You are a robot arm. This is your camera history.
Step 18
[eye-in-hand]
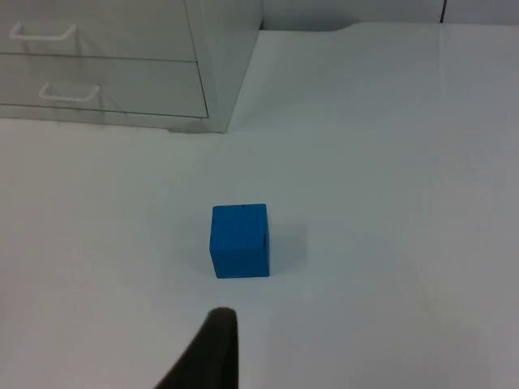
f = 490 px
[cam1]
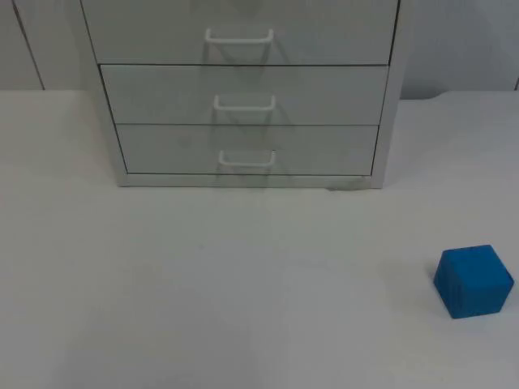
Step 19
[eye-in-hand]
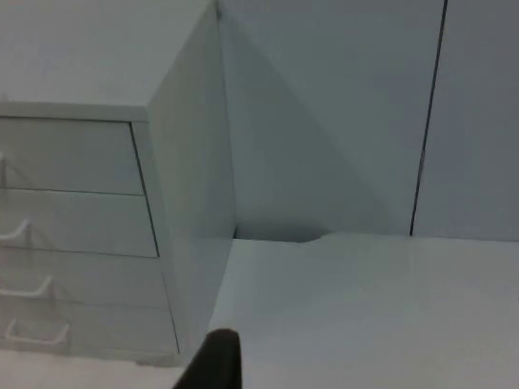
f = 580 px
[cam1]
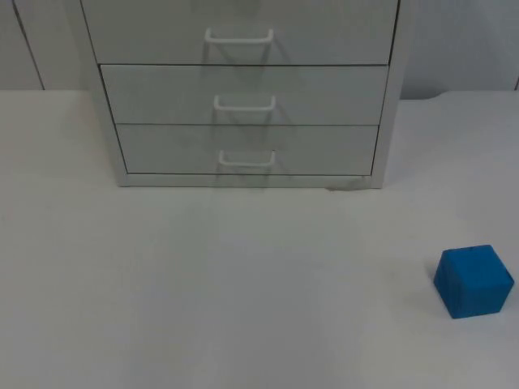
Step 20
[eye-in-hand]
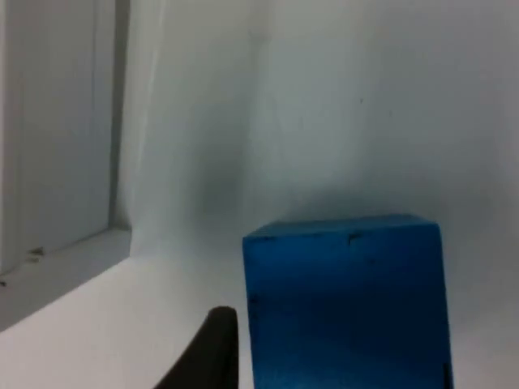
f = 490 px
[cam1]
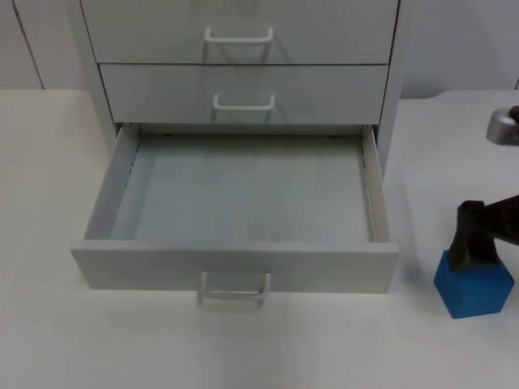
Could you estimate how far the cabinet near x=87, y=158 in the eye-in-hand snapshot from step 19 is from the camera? about 50.5 cm
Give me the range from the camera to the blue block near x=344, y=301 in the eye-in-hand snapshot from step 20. about 12.7 cm
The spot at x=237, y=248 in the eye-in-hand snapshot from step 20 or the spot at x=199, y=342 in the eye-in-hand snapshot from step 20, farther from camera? the spot at x=237, y=248 in the eye-in-hand snapshot from step 20
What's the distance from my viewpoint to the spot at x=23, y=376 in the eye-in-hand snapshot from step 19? about 66.6 cm
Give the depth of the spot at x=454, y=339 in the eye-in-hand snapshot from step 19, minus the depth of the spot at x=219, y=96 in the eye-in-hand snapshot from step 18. 13.1 cm
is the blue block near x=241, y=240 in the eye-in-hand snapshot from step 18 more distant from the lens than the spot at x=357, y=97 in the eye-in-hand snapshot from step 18 no
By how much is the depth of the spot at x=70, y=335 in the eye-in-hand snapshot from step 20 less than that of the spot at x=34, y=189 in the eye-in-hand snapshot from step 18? 35.7 cm
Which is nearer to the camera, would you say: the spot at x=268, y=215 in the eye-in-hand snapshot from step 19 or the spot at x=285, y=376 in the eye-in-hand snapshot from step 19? the spot at x=285, y=376 in the eye-in-hand snapshot from step 19
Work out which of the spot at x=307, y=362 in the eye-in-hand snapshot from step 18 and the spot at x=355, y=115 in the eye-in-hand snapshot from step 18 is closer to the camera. the spot at x=307, y=362 in the eye-in-hand snapshot from step 18
